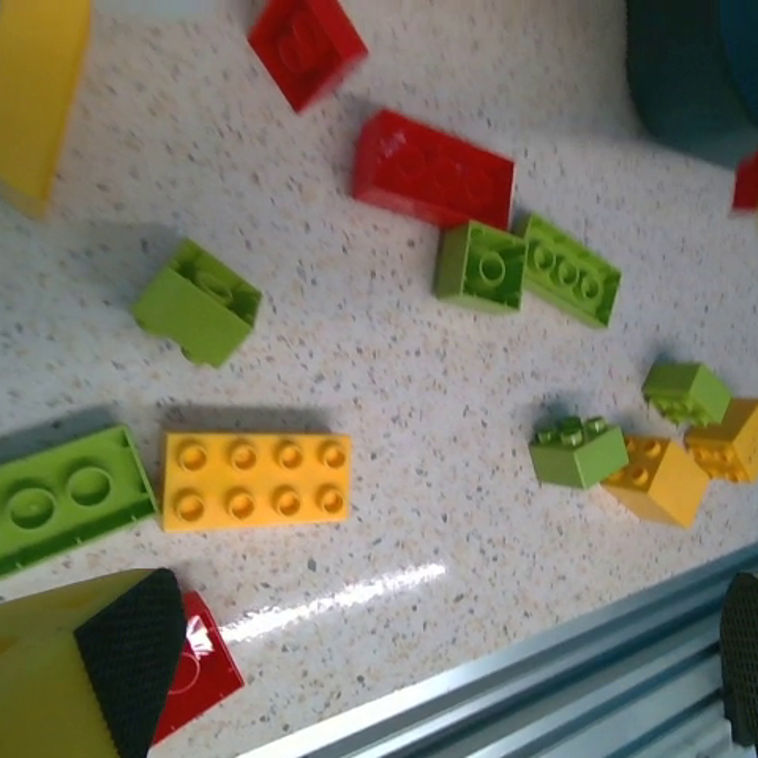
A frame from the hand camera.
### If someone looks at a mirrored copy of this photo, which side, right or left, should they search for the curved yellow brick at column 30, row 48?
Right.

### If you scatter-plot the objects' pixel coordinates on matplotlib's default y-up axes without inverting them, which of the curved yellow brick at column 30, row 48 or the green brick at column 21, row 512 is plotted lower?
The curved yellow brick.

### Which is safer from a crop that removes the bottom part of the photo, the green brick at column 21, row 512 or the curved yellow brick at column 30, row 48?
The curved yellow brick.

